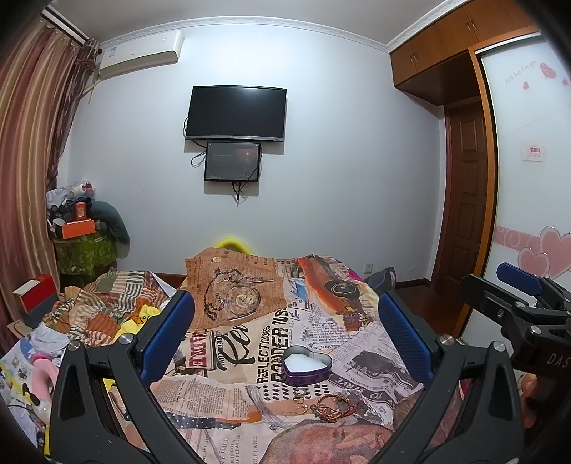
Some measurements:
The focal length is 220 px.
Q: How far away does the newsprint-patterned bedspread @ (250, 336) sit from the point where this was shot?
A: 3.6 ft B: 1.7 ft C: 7.8 ft
A: B
Q: From the camera's point of view, is the purple heart-shaped tin @ (307, 365) or the wooden door @ (468, 200) farther away?
A: the wooden door B: the purple heart-shaped tin
A: A
Q: Could you check which is nearer to the camera, the spot at (238, 349) or the spot at (397, 133)?
A: the spot at (397, 133) B: the spot at (238, 349)
A: B
Q: Okay, the spot at (378, 86) versus the spot at (286, 312): which one's closer to the camera?
A: the spot at (286, 312) B: the spot at (378, 86)
A: A
